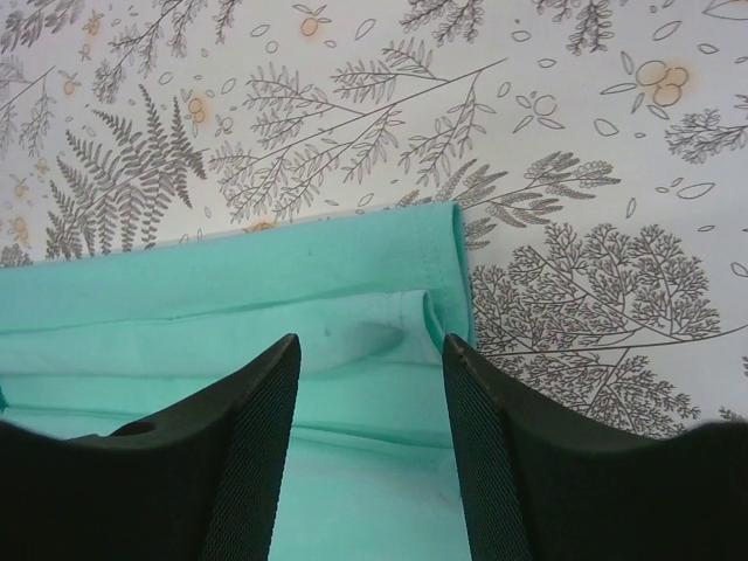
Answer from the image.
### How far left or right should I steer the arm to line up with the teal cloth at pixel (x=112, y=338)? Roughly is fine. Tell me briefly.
Should be 0.17 m to the left.

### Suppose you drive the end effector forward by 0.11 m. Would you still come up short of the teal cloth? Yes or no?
no

